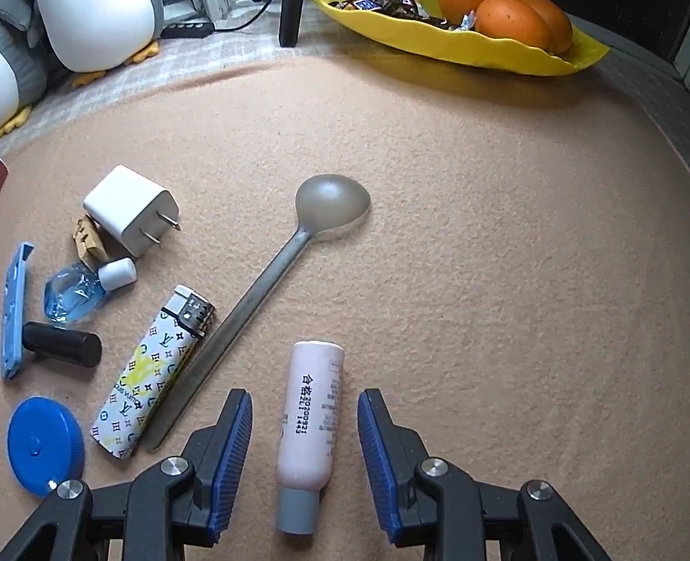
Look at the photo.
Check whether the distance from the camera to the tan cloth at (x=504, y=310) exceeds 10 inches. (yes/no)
no

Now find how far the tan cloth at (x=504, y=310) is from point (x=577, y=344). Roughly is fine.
about 2 inches

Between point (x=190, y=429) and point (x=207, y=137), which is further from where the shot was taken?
point (x=207, y=137)

